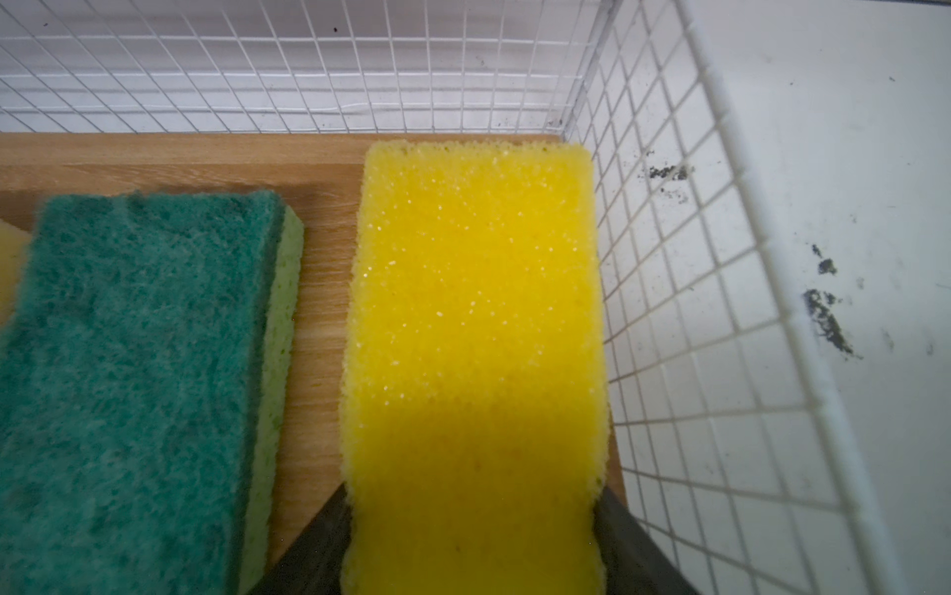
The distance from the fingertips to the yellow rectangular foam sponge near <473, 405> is 2.5 cm.
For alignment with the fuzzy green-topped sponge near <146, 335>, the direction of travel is left.
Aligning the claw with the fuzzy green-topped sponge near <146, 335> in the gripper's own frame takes 9.1 cm left and 3.5 cm up.
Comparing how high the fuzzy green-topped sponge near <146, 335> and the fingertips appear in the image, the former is higher.
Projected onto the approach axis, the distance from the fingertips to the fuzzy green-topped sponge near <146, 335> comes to 1.8 cm.
